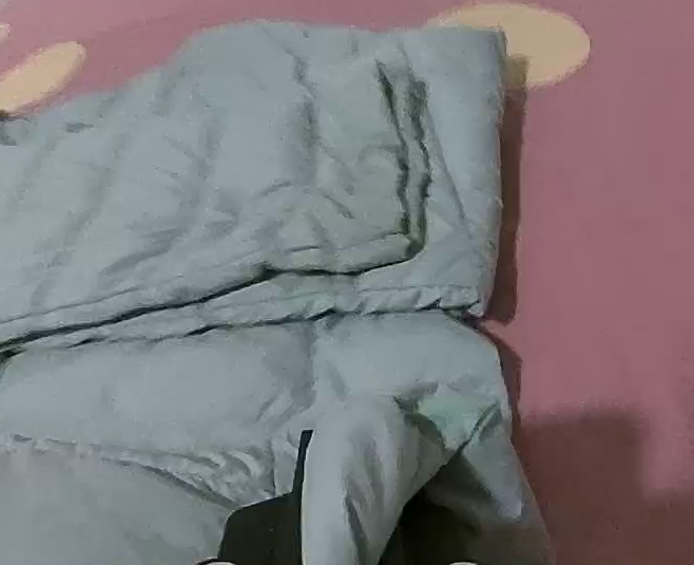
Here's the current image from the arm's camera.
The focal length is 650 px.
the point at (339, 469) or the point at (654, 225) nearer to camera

The point at (339, 469).

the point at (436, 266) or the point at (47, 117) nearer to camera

The point at (436, 266).

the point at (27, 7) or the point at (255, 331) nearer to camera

The point at (255, 331).

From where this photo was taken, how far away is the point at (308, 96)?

Approx. 13.0 inches.

